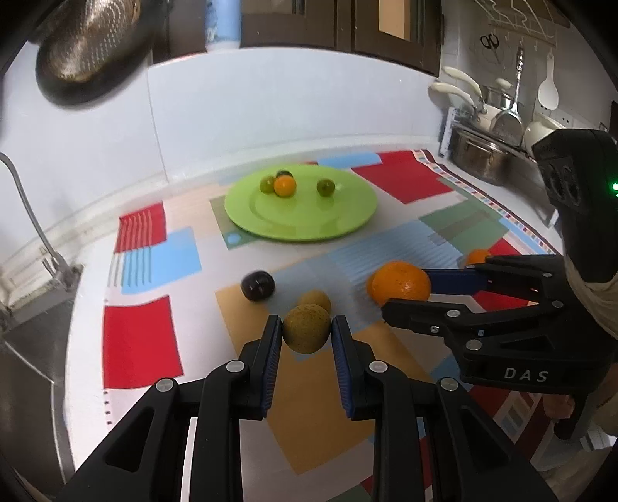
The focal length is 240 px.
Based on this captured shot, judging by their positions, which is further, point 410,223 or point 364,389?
point 410,223

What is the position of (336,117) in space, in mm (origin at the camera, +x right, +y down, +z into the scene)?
(61, -289, 408)

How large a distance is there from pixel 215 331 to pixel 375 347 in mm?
139

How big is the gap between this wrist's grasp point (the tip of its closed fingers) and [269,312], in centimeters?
8.8

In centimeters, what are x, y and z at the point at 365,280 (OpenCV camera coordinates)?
(6.2, 1.9, 23.9)

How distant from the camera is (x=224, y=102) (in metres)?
0.300

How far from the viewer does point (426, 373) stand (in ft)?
0.537

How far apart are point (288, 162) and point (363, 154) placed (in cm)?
17.8

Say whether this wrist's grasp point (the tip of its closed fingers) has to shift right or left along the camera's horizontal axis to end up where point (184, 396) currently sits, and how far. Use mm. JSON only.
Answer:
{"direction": "left", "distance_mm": 43}

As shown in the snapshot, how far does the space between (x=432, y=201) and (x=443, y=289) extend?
0.282 m

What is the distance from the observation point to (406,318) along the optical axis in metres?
0.128

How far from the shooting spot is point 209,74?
0.256 metres

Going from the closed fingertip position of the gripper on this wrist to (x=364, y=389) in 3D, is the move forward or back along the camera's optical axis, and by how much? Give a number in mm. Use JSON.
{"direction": "back", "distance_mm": 57}

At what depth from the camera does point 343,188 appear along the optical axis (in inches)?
14.34

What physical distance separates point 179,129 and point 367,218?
317mm

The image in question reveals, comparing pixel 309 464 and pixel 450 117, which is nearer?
pixel 309 464

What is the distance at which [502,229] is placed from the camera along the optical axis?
0.323 m

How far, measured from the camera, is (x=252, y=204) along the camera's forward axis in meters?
0.328

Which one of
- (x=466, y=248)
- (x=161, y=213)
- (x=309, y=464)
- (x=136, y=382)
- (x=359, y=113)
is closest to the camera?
(x=309, y=464)

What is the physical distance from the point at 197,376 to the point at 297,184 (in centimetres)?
31.9

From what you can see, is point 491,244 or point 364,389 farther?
point 491,244

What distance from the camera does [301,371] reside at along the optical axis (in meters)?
0.170

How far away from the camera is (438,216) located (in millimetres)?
335

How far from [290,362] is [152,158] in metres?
0.363

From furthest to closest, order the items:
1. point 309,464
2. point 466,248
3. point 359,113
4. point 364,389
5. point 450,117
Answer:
point 450,117, point 359,113, point 466,248, point 309,464, point 364,389

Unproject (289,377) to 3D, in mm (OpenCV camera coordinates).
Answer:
(-13, 89, 167)

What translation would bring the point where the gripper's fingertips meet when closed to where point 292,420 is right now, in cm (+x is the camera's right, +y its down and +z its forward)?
(-0.9, 7.8, 1.1)
